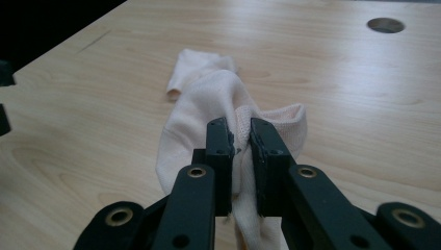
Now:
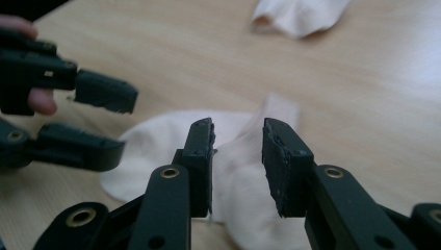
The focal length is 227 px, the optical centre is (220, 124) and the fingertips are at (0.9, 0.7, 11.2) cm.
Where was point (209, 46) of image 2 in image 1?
[134, 115]
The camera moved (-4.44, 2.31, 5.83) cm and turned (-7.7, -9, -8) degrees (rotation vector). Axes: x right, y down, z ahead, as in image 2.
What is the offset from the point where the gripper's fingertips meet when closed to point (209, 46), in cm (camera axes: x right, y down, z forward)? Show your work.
Same point in image 1: (134, 115)
Lens distortion: small
With the camera's turn undone = (134, 115) rotated by (7.7, 9, 8) degrees = (176, 76)
Disparity in x = 176 - 209 = -33 px
Pixels from centre = 176 - 220 = -44 px
Depth = (focal length × move right - pixels from centre × move ahead) / disparity = (227 × (-4.44) - (-44) × 5.83) / (-33) = (-1007.88 - (-256.52)) / (-33) = -751.36 / (-33) = 22.8 cm
Right of the camera = (x - centre x) × depth / focal length = (209 - 220) × 22.8 / 227 = -1.1 cm
Down from the camera = (y - centre y) × depth / focal length = (46 - 124) × 22.8 / 227 = -7.8 cm
Offset = (right, down, depth) - fingertips = (-1.1, -7.8, 22.8) - (0.9, 0.7, 11.2) = (-2.0, -8.5, 11.6) cm
If I closed now, would that point be between the fingertips? no
